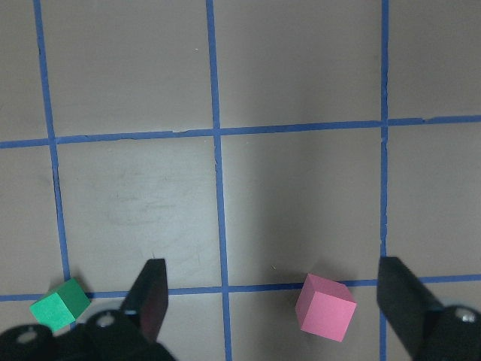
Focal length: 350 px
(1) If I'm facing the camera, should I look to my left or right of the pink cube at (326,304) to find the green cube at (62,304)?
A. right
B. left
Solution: A
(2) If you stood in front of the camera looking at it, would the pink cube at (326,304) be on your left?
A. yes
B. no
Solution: A
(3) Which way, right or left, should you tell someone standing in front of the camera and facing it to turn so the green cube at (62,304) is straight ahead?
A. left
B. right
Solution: B
